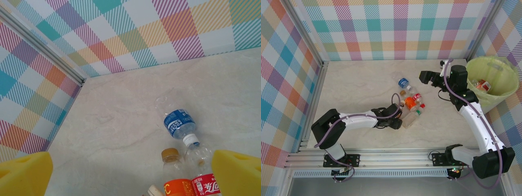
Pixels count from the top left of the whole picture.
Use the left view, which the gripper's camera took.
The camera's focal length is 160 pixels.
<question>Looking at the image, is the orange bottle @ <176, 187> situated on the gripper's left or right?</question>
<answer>right</answer>
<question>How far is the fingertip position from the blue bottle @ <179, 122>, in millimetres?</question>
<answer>302</answer>
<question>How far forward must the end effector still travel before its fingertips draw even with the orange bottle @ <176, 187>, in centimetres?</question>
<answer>12.9</answer>
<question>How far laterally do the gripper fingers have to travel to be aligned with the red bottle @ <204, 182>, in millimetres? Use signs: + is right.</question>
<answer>+132</answer>
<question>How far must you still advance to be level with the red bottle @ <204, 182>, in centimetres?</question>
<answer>11.8</answer>
